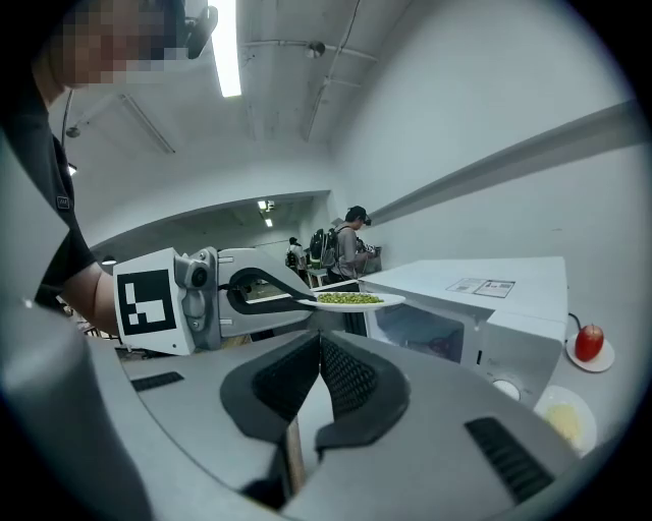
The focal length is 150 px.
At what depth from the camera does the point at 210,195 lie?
202.8 centimetres

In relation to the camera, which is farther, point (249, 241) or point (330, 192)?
point (249, 241)

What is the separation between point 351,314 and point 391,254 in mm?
1780

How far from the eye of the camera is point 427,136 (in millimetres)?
922

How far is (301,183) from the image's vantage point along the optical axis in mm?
2446

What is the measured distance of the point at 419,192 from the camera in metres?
1.287

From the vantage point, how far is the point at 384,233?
2035mm

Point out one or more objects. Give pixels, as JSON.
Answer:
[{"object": "plate", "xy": [357, 300]}]

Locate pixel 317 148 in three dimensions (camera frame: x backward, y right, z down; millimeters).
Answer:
(-2528, -131, -2066)

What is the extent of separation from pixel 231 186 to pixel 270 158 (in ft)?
2.694

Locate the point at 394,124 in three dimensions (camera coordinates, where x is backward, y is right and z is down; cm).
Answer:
(-116.3, 69.8, -132.6)

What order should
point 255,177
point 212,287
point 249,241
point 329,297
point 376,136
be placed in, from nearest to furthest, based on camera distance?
point 212,287, point 329,297, point 376,136, point 255,177, point 249,241

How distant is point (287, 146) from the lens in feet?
7.838

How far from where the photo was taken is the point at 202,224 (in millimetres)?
4112

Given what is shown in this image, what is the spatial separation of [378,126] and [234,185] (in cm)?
221.2

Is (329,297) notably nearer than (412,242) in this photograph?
Yes

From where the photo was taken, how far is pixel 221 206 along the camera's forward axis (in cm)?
218.0

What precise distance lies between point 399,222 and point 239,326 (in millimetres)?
1926
